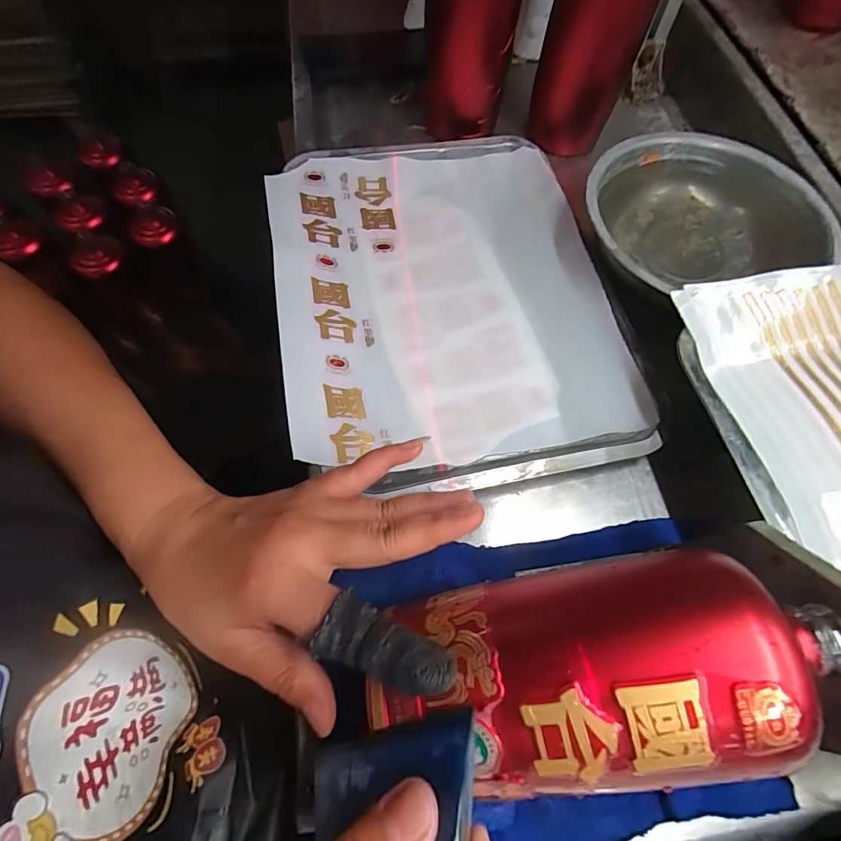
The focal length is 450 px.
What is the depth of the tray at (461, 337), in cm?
37.6
